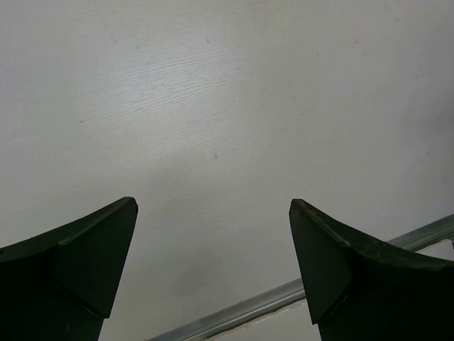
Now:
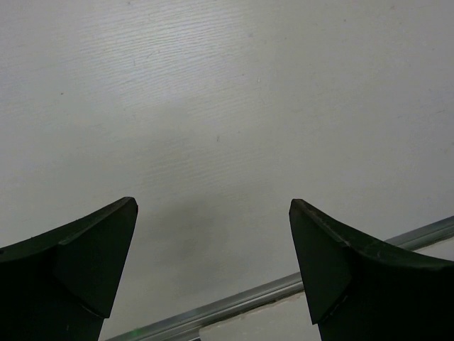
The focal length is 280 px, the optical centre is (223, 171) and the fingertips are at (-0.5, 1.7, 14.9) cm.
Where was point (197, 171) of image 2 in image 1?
[197, 185]
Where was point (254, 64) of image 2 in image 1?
[243, 92]
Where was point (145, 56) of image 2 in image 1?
[151, 89]
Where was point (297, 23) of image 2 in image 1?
[278, 57]
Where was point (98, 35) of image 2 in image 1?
[112, 73]
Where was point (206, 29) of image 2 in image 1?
[201, 65]
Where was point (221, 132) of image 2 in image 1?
[218, 150]
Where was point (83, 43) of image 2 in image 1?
[99, 80]
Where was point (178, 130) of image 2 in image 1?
[180, 149]
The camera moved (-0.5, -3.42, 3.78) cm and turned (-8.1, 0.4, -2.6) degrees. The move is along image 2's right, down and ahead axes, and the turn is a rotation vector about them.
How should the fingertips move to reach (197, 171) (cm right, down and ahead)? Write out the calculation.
Same point in image 1: (197, 185)
Lens distortion: small
Without the rotation = (197, 185) rotated by (8.1, -0.4, 2.6) degrees = (195, 144)
Parallax in y = 144 - 171 = -27 px
Pixels from centre = 144 - 171 = -27 px
Depth = (focal length * move down - pixels from centre * move ahead) / parallax = (280 * (-3.42) - (-27) * 3.78) / (-27) = (-957.6 - (-102.06)) / (-27) = -855.54 / (-27) = 31.7 cm
Right of the camera = (x - centre x) * depth / focal length = (197 - 223) * 31.7 / 280 = -2.9 cm
Down from the camera = (y - centre y) * depth / focal length = (171 - 171) * 31.7 / 280 = 0.0 cm
Offset = (right, down, depth) - fingertips = (-2.9, 0.0, 31.7) - (-0.5, 1.7, 14.9) = (-2.4, -1.7, 16.8) cm
Is that point where the fingertips would close? no
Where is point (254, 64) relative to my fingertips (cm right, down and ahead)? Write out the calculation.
Same point in image 1: (243, 92)
Lens distortion: small
Without the rotation = (243, 92) rotated by (8.1, -0.4, 2.6) degrees = (247, 48)
Parallax in y = 48 - 64 = -16 px
Pixels from centre = 48 - 171 = -123 px
Depth = (focal length * move down - pixels from centre * move ahead) / parallax = (280 * (-3.42) - (-123) * 3.78) / (-16) = (-957.6 - (-464.94)) / (-16) = -492.66 / (-16) = 30.8 cm
Right of the camera = (x - centre x) * depth / focal length = (254 - 223) * 30.8 / 280 = 3.4 cm
Down from the camera = (y - centre y) * depth / focal length = (64 - 171) * 30.8 / 280 = -11.8 cm
Offset = (right, down, depth) - fingertips = (3.4, -11.8, 30.8) - (-0.5, 1.7, 14.9) = (3.9, -13.5, 15.9) cm
Is that point where the fingertips would close? no
